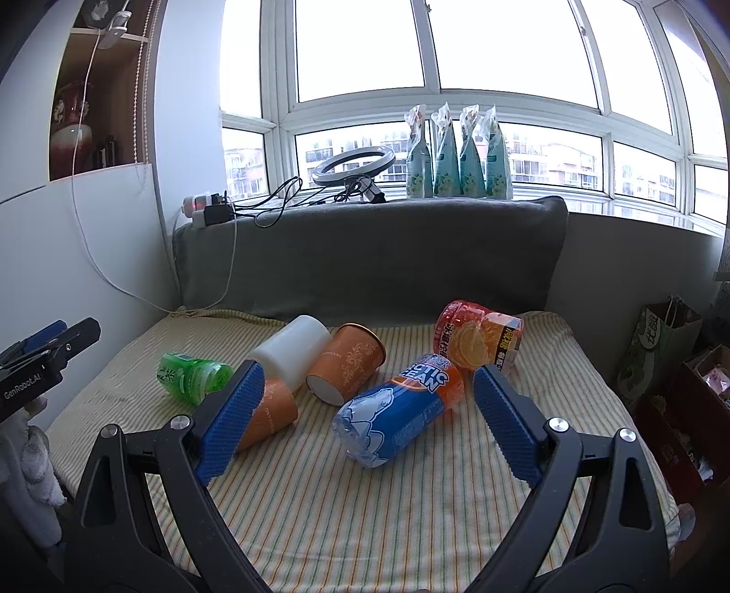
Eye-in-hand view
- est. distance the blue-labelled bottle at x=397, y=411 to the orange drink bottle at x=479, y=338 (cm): 13.2
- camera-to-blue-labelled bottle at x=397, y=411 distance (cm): 21.8
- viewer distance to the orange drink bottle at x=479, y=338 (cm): 29.1
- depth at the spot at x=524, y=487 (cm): 16.8
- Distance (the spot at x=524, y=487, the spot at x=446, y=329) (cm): 19.8
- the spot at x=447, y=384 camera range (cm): 24.9
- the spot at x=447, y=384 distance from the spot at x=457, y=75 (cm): 127.3
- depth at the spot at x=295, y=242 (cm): 49.7
